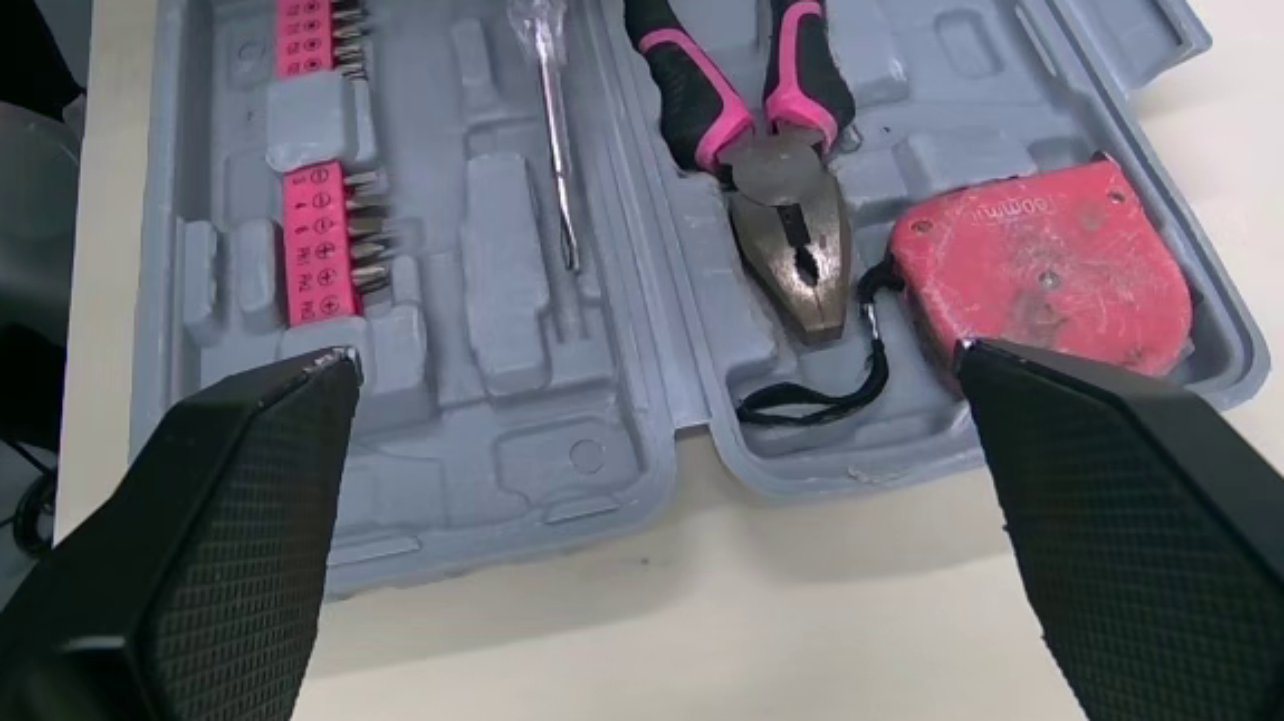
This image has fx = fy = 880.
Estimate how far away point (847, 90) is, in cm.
22.6
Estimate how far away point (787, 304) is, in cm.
20.1
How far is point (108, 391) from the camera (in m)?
0.23
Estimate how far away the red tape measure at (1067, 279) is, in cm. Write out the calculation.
Physical size ≈ 6.0 cm
Opposite edges: (919, 312), (1176, 256)
Size in the image = sqrt((1176 - 919)^2 + (312 - 256)^2) = 263 px
Depth = focal length * physical size / size in the image = 880 * 6.0 / 263 = 20.1 cm
